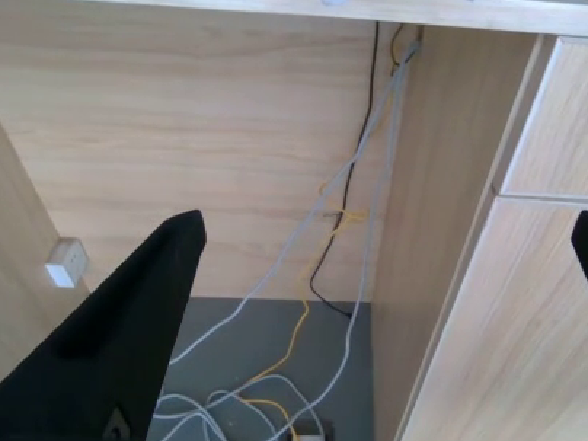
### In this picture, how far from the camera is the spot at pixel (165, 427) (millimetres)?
1103 millimetres

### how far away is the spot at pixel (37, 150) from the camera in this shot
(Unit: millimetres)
1037 millimetres

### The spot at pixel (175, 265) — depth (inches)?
4.6 inches

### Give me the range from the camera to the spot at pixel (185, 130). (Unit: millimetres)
968 millimetres

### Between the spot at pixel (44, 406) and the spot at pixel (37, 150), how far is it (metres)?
1.075 metres

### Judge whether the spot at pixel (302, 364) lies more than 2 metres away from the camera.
No

